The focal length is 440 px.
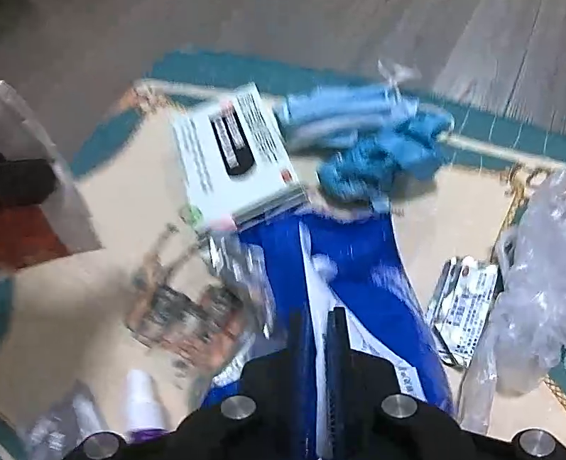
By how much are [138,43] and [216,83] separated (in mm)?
695

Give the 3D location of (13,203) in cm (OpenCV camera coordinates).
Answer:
(-10.3, -0.9, 14.4)

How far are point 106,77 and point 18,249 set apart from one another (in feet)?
2.706

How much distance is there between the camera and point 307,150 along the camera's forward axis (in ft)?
0.952

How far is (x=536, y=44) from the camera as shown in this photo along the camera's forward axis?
0.608m

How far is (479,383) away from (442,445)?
15.3 cm

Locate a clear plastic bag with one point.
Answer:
(551, 272)

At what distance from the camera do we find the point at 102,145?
0.356m

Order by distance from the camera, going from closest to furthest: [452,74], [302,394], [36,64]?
1. [302,394]
2. [452,74]
3. [36,64]

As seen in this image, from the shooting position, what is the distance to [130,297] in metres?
0.271

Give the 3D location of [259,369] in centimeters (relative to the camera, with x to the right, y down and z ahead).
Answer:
(-0.5, 3.1, 9.3)

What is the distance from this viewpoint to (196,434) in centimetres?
7.1

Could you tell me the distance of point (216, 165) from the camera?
0.922 ft

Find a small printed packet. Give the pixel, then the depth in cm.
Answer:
(466, 308), 20.8 cm

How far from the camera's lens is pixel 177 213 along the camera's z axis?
29.6 centimetres

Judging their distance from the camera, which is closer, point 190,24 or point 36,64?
point 190,24

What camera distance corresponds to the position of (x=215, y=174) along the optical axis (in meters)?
0.278

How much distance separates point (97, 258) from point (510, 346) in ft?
0.875

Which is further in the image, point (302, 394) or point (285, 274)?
point (285, 274)
